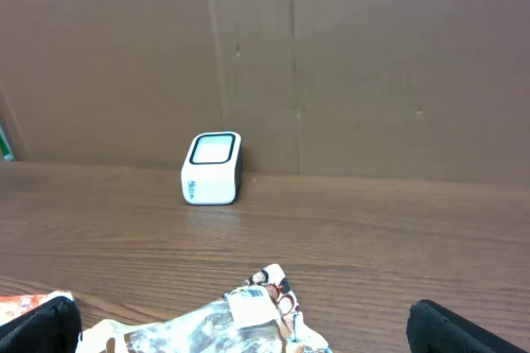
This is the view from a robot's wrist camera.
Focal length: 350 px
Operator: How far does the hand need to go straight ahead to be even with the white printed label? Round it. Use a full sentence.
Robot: The approach-axis offset between the TCP and the white printed label is 17 centimeters.
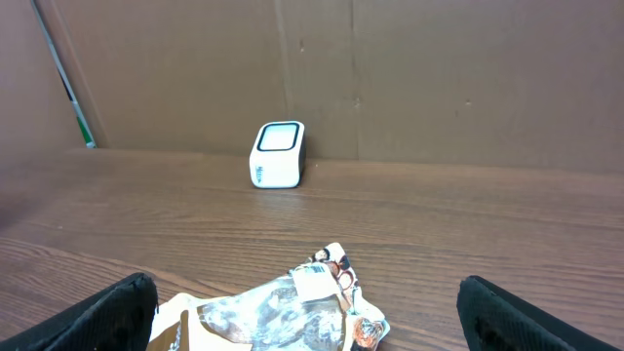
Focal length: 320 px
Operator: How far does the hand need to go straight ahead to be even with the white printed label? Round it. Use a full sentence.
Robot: The approach-axis offset between the TCP and the white printed label is 17 centimeters.
